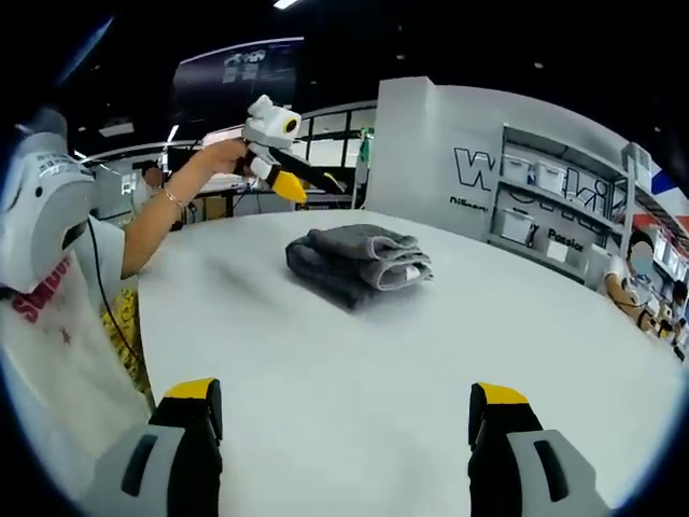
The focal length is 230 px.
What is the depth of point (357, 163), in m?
2.515
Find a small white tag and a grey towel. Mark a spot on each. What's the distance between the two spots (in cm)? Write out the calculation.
Small white tag: at (412, 271), depth ~ 31.7 cm
Grey towel: at (357, 241), depth ~ 29.4 cm
Gap across the image ~ 9.0 cm
Depth gap = 31.7 - 29.4 = 2.3 cm
Distance = sqrt(gap across the image**2 + depth gap**2) = sqrt(9.0**2 + 2.3**2) = 9.3 cm
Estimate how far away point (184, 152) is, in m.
2.354
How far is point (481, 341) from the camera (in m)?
0.238
